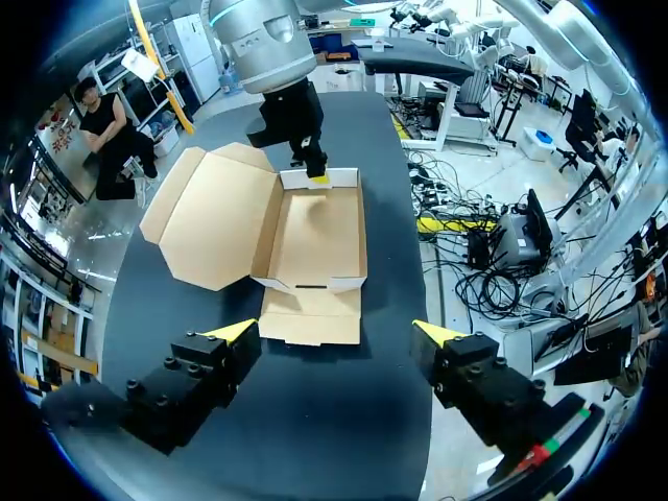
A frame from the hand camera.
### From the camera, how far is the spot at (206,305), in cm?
30.1cm.

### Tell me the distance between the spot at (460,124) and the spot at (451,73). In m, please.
0.572m.

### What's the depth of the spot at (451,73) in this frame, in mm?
874mm.

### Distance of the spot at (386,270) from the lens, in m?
0.304m.

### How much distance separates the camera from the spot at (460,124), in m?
1.353m.

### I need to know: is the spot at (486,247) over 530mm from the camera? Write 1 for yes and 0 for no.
1

